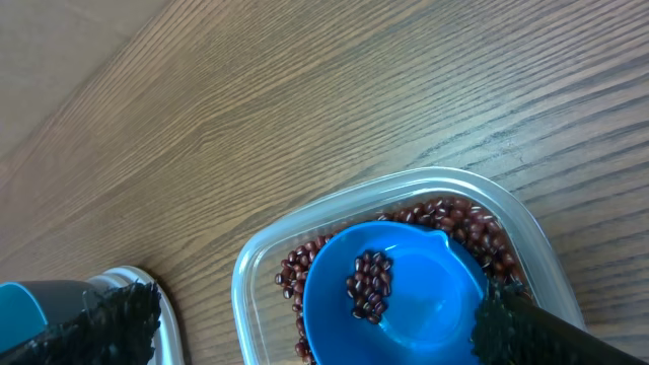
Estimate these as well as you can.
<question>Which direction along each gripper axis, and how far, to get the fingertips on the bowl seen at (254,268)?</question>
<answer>left 4.0 centimeters; down 5.5 centimeters; forward 8.2 centimeters</answer>
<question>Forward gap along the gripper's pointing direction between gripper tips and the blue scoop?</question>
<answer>5.4 centimeters</answer>
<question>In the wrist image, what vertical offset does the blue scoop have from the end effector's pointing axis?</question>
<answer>down 7.7 centimeters</answer>
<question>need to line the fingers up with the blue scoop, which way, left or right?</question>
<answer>right</answer>
